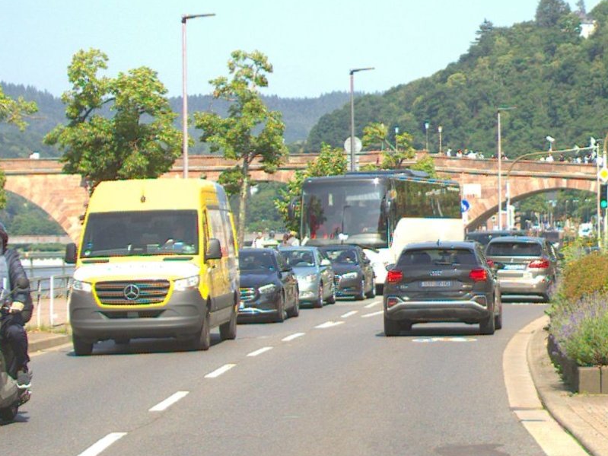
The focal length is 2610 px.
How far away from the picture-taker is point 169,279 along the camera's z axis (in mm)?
37559

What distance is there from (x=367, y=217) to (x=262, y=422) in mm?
52774

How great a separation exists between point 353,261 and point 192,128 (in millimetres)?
8122

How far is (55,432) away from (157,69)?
156 ft

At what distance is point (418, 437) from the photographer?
66.0 ft

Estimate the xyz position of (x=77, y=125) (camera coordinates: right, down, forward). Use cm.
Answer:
(-589, -264, 6814)

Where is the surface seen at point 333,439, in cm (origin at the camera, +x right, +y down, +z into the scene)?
(22, 157, 1946)

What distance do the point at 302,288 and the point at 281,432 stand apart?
102 feet

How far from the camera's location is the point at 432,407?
23625 mm

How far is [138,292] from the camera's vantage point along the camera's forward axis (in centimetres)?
3777

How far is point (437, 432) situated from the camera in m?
20.5

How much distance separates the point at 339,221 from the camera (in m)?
73.7

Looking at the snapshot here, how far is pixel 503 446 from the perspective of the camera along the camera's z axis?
1927 cm

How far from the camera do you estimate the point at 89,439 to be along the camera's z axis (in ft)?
64.1

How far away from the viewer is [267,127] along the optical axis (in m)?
79.2

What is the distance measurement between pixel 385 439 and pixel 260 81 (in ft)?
199

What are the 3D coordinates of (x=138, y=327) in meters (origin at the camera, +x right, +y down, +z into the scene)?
(-2.37, 1.42, 37.42)
